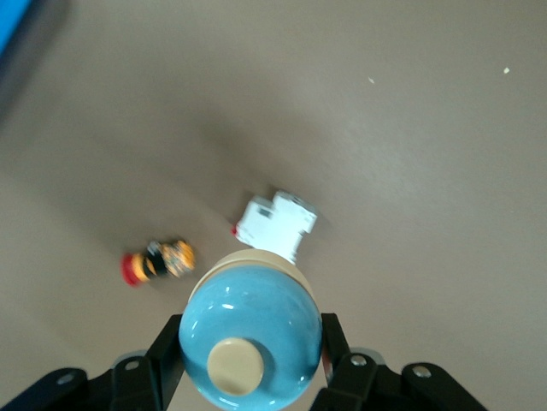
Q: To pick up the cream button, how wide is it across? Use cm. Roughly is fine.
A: 2 cm
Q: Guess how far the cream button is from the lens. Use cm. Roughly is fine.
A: 11 cm
